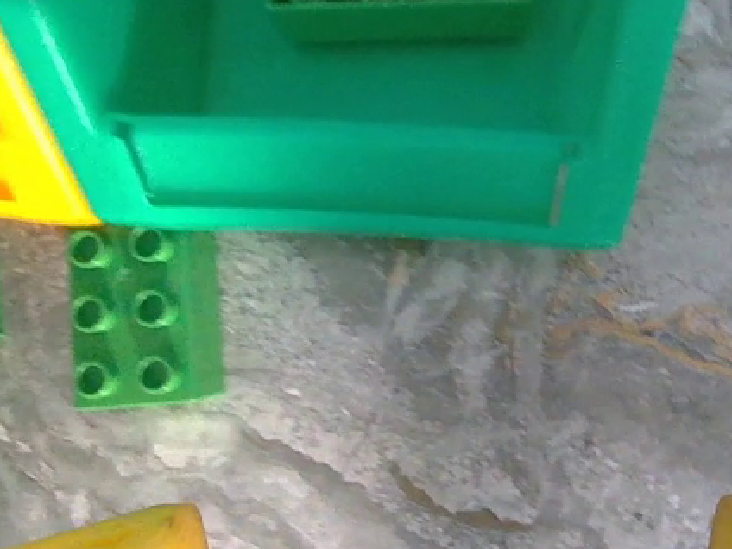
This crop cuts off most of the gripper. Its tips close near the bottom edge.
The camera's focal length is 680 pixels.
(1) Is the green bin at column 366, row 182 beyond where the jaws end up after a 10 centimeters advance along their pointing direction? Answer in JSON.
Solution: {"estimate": false}
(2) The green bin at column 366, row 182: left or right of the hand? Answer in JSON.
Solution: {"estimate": "left"}
